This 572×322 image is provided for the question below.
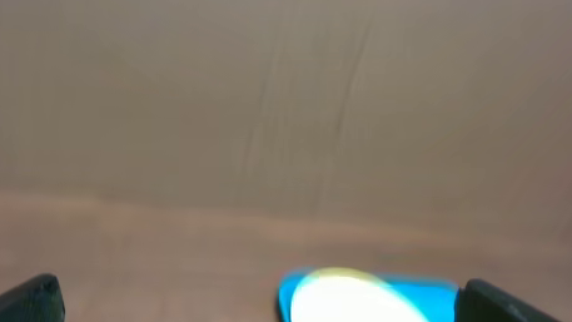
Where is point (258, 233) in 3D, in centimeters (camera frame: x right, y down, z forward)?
(-4.6, 11.7, 66.0)

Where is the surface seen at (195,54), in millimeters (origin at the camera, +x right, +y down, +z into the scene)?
(-132, -155, 584)

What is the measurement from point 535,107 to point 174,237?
27.14 inches

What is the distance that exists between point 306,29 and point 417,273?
0.425 m

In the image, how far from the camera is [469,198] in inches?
33.08

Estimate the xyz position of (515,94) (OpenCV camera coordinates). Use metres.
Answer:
(0.414, -0.120, 0.757)

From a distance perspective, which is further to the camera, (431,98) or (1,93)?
(431,98)

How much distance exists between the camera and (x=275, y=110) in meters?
0.654

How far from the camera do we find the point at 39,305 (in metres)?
0.082

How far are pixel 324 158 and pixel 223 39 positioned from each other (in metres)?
0.268

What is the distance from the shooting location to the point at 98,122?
59.0 centimetres

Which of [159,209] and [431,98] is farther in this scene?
[431,98]

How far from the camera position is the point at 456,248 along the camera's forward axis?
30.64 inches

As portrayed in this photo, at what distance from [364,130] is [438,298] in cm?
28.7

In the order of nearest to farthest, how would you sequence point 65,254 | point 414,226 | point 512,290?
point 65,254, point 512,290, point 414,226

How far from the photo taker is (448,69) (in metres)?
0.701

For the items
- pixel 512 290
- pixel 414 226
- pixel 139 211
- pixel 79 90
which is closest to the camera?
pixel 79 90

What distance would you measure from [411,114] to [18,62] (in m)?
0.616

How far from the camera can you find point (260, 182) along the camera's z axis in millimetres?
705

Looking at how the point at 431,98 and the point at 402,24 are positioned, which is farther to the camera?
the point at 431,98

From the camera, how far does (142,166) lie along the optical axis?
63.7 centimetres

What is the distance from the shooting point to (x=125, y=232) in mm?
577

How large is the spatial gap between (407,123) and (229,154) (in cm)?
31.6
